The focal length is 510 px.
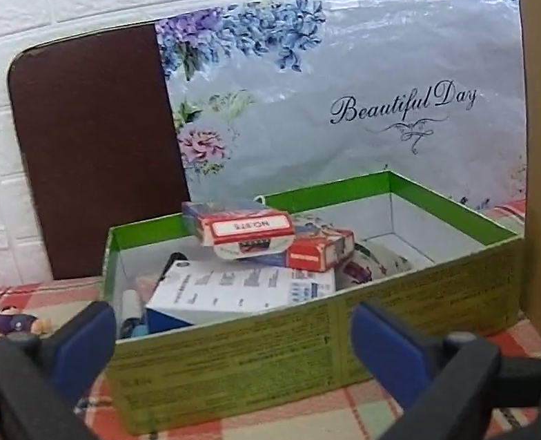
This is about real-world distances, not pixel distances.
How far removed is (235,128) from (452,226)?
0.745 ft

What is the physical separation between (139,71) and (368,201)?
258 millimetres

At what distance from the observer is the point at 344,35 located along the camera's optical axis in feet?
1.60

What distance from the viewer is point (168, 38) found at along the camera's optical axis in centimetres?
46.8

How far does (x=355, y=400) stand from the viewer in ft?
0.98

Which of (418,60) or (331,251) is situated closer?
(331,251)

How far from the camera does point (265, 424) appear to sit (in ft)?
0.94

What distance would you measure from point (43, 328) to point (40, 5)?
1.055 feet

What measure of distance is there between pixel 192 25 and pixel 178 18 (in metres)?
0.02

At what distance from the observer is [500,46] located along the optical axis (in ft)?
1.67

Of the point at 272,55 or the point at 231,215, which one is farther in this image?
the point at 272,55

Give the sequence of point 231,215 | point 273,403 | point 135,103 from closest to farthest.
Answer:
point 273,403 < point 231,215 < point 135,103

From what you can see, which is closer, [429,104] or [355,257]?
[355,257]

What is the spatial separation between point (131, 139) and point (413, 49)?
0.30 m

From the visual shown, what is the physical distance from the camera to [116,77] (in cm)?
47.4

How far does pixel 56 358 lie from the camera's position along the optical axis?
0.10 metres

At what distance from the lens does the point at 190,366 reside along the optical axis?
27.7 centimetres

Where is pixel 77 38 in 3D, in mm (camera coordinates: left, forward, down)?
(190, 462, -179)

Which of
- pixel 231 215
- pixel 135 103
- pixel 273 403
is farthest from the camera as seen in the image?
pixel 135 103

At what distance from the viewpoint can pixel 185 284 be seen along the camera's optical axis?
0.33 metres

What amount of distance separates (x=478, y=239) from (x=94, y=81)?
1.239 ft

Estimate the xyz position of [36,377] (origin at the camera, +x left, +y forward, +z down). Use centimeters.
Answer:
(3.8, 7.6, 2.6)

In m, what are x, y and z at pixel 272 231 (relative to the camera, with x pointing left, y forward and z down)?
(-0.001, 0.342, 0.007)
